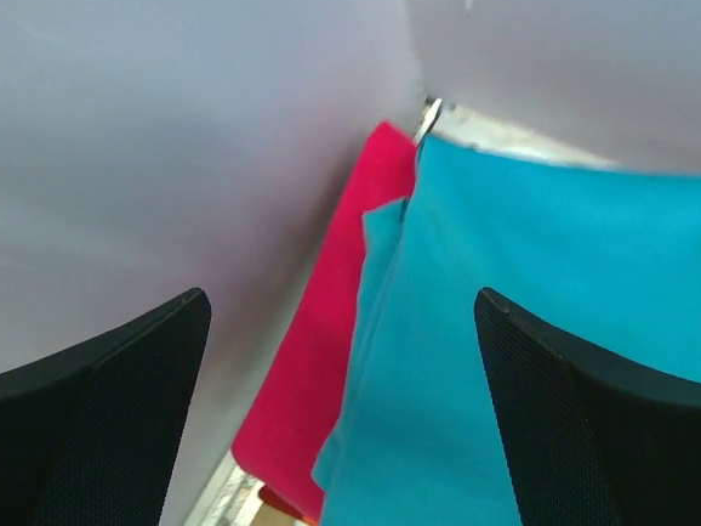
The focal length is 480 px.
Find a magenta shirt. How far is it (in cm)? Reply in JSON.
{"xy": [320, 355], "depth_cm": 22.5}
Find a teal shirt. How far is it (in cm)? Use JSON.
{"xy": [551, 259], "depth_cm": 22.1}
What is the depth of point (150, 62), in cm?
15.9
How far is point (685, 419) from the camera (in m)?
0.054
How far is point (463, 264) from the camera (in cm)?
21.5
